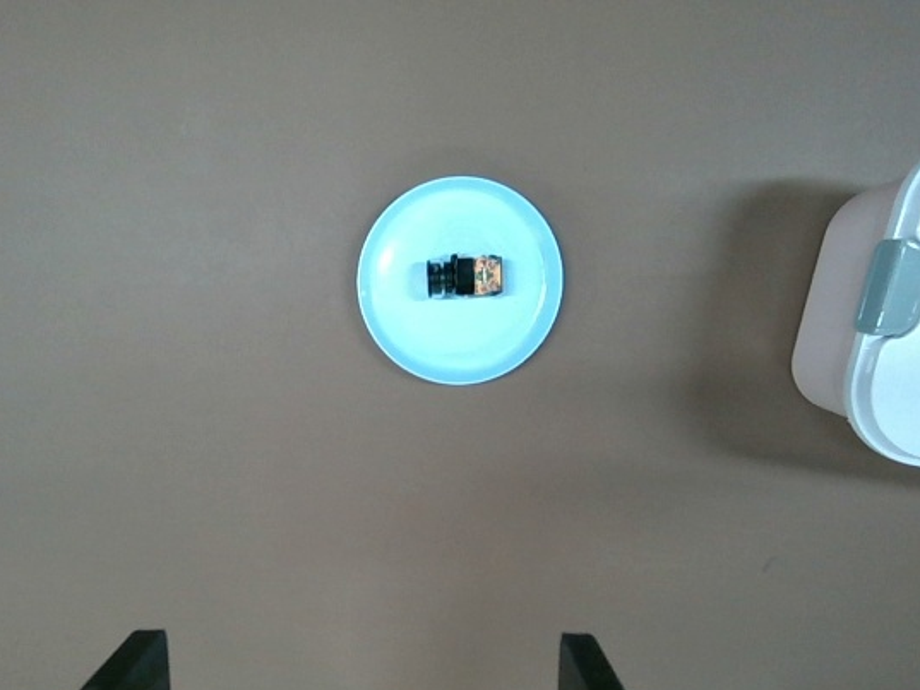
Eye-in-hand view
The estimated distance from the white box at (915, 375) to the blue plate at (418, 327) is 386 mm.
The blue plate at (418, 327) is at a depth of 622 mm.
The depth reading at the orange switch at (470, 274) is 586 mm.
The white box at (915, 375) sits 465 mm from the camera.
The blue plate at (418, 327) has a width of 187 mm.
